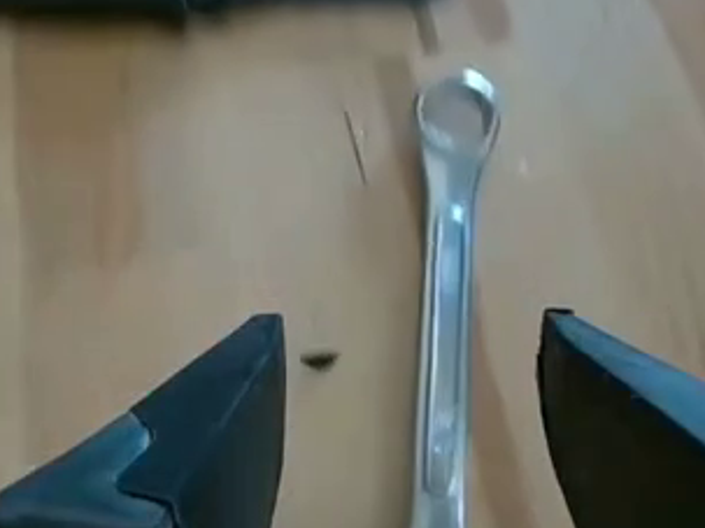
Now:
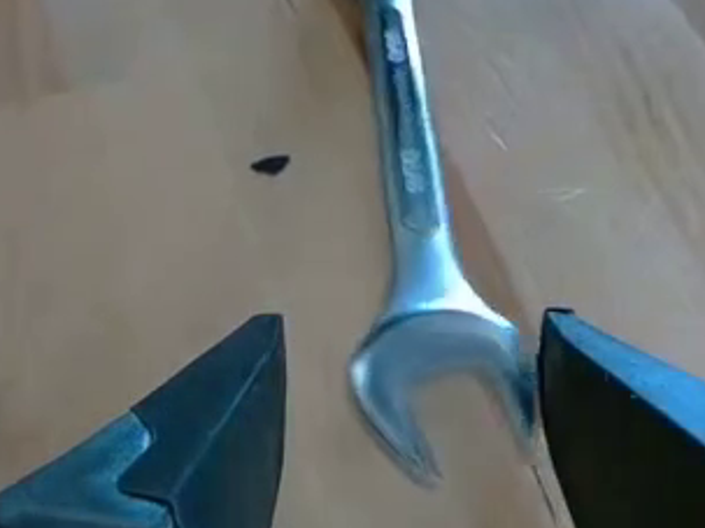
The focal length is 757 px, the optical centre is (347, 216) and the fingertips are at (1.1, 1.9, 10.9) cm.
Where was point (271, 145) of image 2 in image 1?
[323, 338]
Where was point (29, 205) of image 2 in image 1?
[94, 371]
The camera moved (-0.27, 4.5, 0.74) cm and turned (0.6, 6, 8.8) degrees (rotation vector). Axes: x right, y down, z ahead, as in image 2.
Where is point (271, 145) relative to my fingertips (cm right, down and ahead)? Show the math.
Same point in image 1: (323, 338)
Lens distortion: small
Corrected for the turn = (323, 338) rotated by (-0.6, -6, -8.8) degrees = (263, 355)
Shift in y = 355 - 145 = 210 px
Pixels from centre = 355 - 216 = 139 px
Depth = (focal length * move down - pixels from centre * move ahead) / shift = (757 * 4.5 - 139 * 0.74) / 210 = (3406.5 - 102.86) / 210 = 3303.64 / 210 = 15.7 cm
Right of the camera = (x - centre x) * depth / focal length = (271 - 347) * 15.7 / 757 = -1.6 cm
Down from the camera = (y - centre y) * depth / focal length = (145 - 216) * 15.7 / 757 = -1.5 cm
From the fingertips = (right, down, depth) - fingertips = (-1.6, -1.5, 15.7) - (1.1, 1.9, 10.9) = (-2.7, -3.4, 4.8) cm
Would the fingertips close on that exact spot? no
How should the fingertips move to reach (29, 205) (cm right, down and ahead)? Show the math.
Same point in image 1: (94, 371)
Lens distortion: small
Corrected for the turn = (94, 371) rotated by (-0.6, -6, -8.8) degrees = (31, 430)
Shift in y = 430 - 205 = 225 px
Pixels from centre = 430 - 216 = 214 px
Depth = (focal length * move down - pixels from centre * move ahead) / shift = (757 * 4.5 - 214 * 0.74) / 225 = (3406.5 - 158.36) / 225 = 3248.14 / 225 = 14.4 cm
Right of the camera = (x - centre x) * depth / focal length = (29 - 347) * 14.4 / 757 = -6.0 cm
Down from the camera = (y - centre y) * depth / focal length = (205 - 216) * 14.4 / 757 = -0.2 cm
From the fingertips = (right, down, depth) - fingertips = (-6.0, -0.2, 14.4) - (1.1, 1.9, 10.9) = (-7.1, -2.1, 3.5) cm
Would the fingertips close on that exact spot? no
